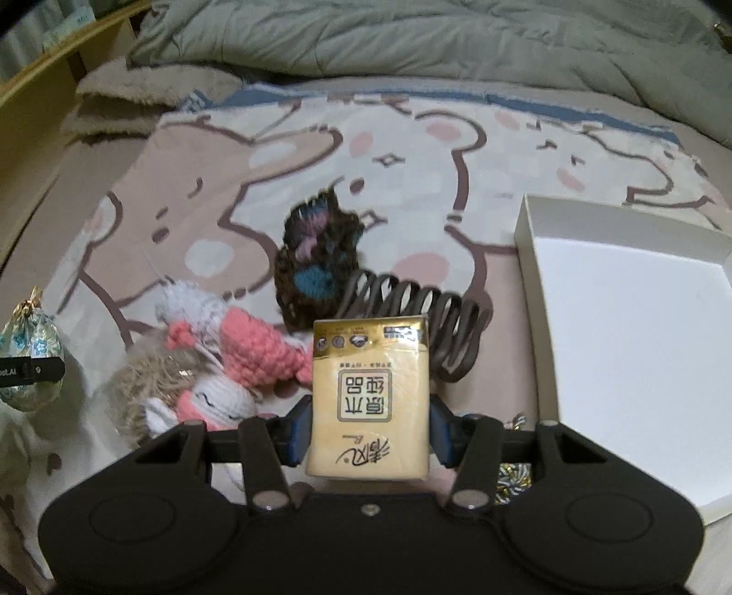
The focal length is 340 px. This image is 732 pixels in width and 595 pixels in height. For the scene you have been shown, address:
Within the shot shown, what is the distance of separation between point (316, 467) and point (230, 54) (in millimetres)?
718

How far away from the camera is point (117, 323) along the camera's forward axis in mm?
281

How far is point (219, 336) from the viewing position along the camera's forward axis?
0.232 meters

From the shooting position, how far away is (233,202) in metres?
0.355

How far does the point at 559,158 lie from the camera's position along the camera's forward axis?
359 mm

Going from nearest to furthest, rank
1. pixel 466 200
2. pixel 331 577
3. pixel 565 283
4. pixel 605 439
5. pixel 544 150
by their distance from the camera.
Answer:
pixel 331 577
pixel 605 439
pixel 565 283
pixel 466 200
pixel 544 150

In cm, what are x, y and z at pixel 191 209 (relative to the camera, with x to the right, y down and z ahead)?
(-22.4, -13.3, 36.0)

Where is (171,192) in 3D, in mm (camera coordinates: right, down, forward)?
(-278, -170, 383)

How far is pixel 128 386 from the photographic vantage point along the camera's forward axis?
0.213m

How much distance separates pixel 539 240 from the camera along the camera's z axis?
285mm

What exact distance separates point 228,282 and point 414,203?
19.5 cm

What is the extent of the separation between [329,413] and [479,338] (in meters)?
0.113

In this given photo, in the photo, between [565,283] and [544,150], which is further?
[544,150]

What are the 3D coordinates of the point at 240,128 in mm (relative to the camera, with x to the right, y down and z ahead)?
(-204, -289, 433)

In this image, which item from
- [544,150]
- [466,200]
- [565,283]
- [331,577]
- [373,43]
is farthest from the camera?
[373,43]

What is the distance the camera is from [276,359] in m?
0.210

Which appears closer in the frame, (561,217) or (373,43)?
(561,217)

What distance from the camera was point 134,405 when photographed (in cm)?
20.6

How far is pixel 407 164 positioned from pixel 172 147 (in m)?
0.373

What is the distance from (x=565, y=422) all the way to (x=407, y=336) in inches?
6.21

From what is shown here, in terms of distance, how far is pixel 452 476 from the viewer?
7.07 inches

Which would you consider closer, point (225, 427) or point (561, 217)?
point (225, 427)

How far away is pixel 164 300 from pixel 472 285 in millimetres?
254
